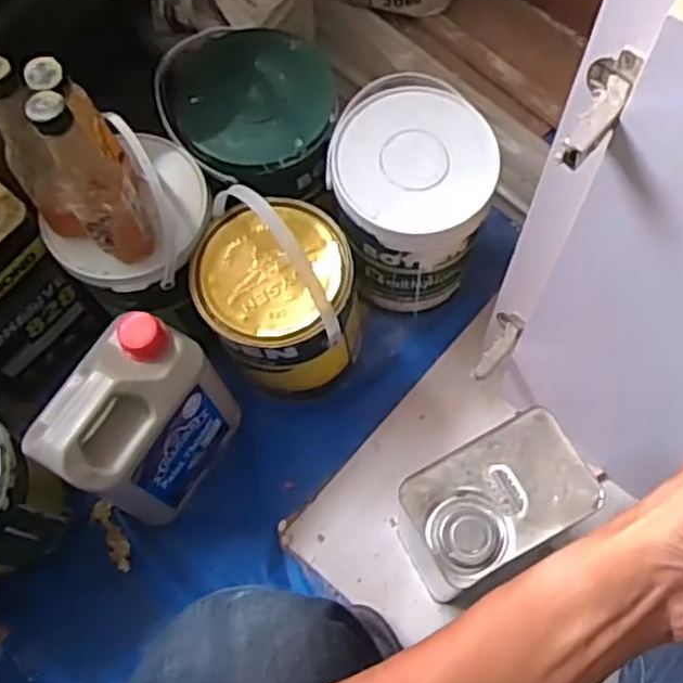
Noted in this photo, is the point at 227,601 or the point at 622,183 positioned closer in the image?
the point at 227,601

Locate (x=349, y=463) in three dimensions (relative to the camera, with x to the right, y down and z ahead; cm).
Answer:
(1.0, 14.5, 84.8)

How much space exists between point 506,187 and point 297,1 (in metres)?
0.333

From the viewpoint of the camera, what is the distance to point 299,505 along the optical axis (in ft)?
2.736

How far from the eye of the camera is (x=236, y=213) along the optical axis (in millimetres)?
768

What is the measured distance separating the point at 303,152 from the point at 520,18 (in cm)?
48.9

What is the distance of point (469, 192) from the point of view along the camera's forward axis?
76.1cm

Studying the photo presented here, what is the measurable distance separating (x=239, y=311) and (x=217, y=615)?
0.390 meters

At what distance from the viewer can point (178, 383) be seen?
0.708 meters

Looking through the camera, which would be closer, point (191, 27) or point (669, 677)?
point (669, 677)

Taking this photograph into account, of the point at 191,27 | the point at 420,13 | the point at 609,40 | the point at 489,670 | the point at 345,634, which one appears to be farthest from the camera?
the point at 420,13

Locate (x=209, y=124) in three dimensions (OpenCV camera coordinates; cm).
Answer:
(-13.6, -22.4, 80.3)

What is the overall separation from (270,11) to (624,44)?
0.530m

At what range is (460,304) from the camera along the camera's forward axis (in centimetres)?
91.1

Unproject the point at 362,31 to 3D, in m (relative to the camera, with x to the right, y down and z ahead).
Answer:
(0.032, -0.423, 1.058)

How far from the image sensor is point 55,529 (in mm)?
791

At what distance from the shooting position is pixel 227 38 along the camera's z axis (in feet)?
2.803

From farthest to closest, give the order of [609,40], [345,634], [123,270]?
[123,270] > [609,40] > [345,634]

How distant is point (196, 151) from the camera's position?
0.801m

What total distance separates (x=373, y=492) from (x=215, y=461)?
0.184 meters

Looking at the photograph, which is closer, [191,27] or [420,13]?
[191,27]

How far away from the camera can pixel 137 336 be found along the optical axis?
0.690m

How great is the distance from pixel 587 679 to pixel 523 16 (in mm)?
1011
